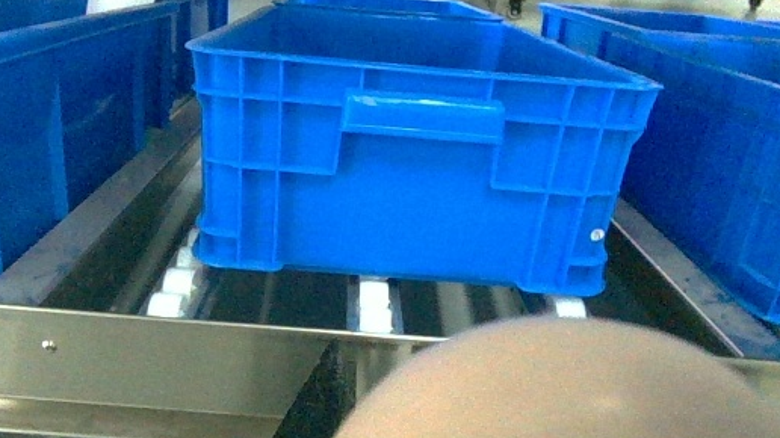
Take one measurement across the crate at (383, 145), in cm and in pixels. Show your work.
Physical size ≈ 28.9 cm
Opposite edges: (203, 131), (625, 164)
Size in the image = sqrt((625 - 203)^2 + (164 - 131)^2) = 423 px
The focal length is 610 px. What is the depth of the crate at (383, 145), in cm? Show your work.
Distance from the camera = focal length * physical size / size in the image = 610 * 28.9 / 423 = 41.7 cm
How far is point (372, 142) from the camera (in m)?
0.41
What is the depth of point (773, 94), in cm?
43.0
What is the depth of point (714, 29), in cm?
109.4
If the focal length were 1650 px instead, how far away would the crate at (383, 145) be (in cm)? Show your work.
Distance from the camera = focal length * physical size / size in the image = 1650 * 28.9 / 423 = 112.7 cm
